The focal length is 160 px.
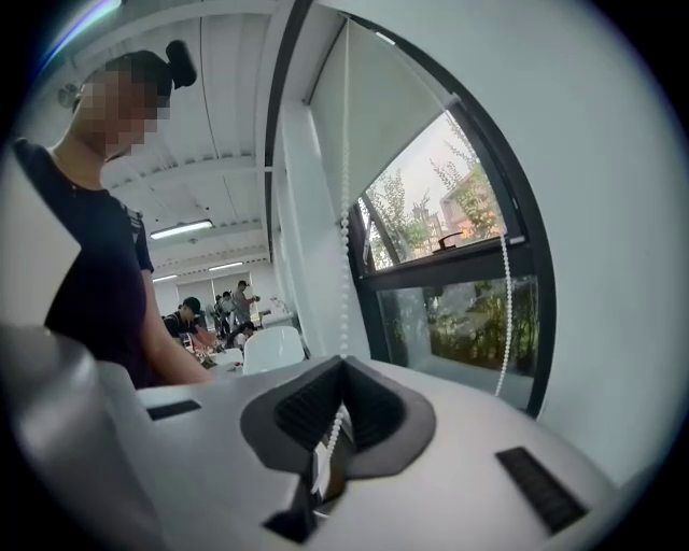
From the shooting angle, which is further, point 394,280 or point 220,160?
point 220,160

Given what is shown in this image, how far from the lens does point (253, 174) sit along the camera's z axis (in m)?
1.878

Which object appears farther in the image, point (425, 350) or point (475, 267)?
point (425, 350)

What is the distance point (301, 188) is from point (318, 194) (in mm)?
94

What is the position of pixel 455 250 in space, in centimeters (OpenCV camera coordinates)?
(30.3, -7.5, 39.3)

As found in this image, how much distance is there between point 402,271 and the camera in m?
0.603

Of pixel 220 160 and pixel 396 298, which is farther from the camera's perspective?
pixel 220 160

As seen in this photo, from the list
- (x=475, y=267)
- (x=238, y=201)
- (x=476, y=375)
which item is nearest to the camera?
(x=475, y=267)

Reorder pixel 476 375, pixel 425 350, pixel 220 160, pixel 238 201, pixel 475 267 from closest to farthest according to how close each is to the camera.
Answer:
1. pixel 475 267
2. pixel 476 375
3. pixel 425 350
4. pixel 220 160
5. pixel 238 201

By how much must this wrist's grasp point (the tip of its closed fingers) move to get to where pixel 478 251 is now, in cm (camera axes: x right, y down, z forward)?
(34.1, -11.9, 23.3)

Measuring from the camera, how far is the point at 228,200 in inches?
87.44

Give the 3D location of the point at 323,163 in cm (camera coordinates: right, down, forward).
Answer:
(-13.8, -71.2, 88.2)

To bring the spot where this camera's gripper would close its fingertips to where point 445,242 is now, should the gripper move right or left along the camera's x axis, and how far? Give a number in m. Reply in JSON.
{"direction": "right", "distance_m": 0.423}

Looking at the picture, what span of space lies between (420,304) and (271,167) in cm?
219.4

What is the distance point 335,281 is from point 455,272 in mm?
554

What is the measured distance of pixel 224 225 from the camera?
2919 mm

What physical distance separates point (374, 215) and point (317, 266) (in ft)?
1.484

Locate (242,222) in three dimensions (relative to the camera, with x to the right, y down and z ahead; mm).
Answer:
(-2226, -1195, 3065)

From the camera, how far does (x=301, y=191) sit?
0.809 meters

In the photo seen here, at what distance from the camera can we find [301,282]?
1590 millimetres

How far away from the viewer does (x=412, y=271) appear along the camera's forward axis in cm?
55.6

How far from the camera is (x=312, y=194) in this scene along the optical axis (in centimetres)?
83.0

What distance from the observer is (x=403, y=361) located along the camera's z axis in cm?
92.3

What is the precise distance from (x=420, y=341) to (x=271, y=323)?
220.3cm

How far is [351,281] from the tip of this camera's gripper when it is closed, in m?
0.749

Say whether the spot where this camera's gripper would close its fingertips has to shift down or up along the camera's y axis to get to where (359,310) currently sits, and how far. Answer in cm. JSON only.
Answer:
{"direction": "down", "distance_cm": 12.4}

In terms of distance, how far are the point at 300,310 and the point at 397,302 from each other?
0.989m
